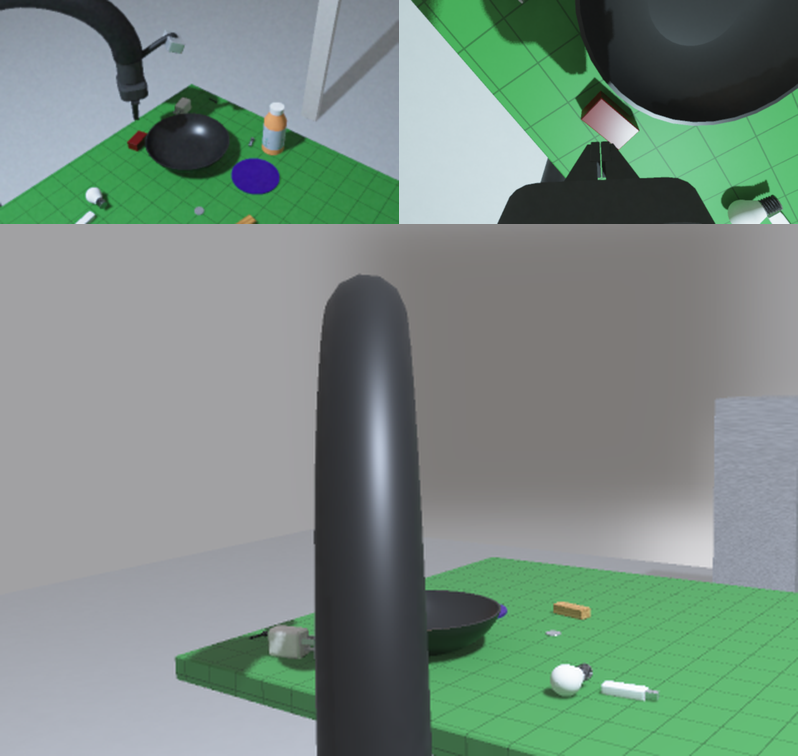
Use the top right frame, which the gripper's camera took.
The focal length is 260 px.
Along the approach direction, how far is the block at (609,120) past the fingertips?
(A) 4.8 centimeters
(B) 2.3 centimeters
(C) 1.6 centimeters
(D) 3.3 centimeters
A
